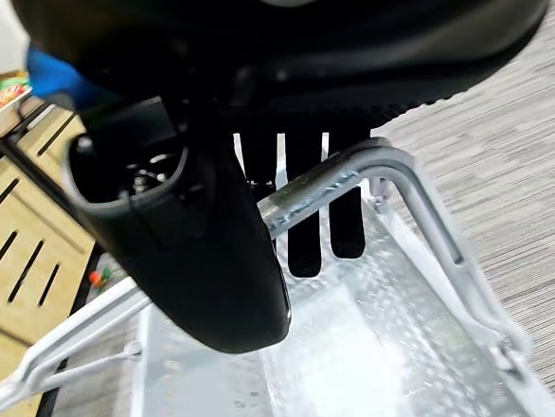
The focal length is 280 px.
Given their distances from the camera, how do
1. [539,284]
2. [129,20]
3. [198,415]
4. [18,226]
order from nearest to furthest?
[129,20] → [198,415] → [539,284] → [18,226]

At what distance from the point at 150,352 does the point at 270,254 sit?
26.8 centimetres

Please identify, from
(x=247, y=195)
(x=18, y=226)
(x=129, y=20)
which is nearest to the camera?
(x=129, y=20)

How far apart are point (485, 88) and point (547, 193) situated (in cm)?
73.8

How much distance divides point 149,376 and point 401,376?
0.860 feet

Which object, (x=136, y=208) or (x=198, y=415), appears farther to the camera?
(x=198, y=415)

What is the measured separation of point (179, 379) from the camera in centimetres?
28.2

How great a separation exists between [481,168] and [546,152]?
0.187m

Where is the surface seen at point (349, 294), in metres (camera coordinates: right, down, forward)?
(0.103, 0.122, 0.401)

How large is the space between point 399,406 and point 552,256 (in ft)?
2.101

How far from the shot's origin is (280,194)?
96mm

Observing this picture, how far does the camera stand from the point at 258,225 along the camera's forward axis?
0.068m

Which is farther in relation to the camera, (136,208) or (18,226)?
(18,226)

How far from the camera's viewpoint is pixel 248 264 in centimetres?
6.6

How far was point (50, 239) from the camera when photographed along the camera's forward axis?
3.586ft

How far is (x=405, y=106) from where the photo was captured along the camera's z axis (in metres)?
0.068

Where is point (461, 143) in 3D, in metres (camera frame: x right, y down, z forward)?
(0.694, -0.244, 1.085)

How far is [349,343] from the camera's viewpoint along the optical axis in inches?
14.35

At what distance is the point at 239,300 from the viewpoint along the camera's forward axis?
0.070m

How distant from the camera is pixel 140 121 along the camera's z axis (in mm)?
54

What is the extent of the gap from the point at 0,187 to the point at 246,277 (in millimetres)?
1302

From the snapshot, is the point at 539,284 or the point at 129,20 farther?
the point at 539,284

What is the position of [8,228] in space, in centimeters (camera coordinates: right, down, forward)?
(-88.6, 6.8, 95.2)
